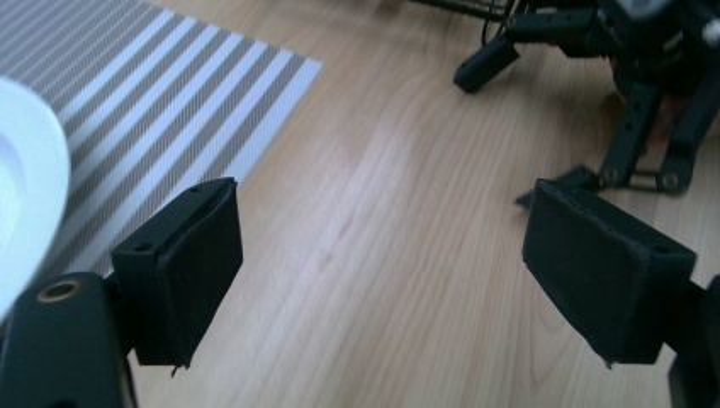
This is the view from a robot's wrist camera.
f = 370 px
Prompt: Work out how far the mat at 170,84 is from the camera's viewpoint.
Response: 268 mm

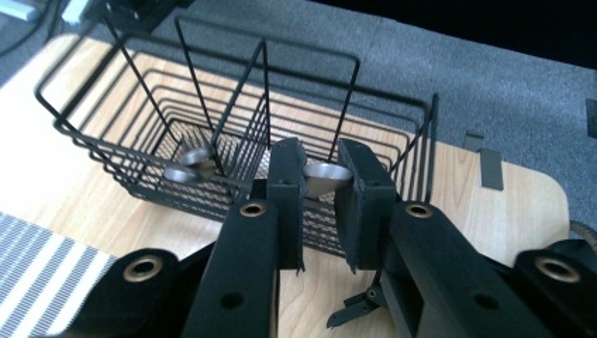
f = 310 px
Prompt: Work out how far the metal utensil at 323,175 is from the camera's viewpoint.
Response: 95 mm

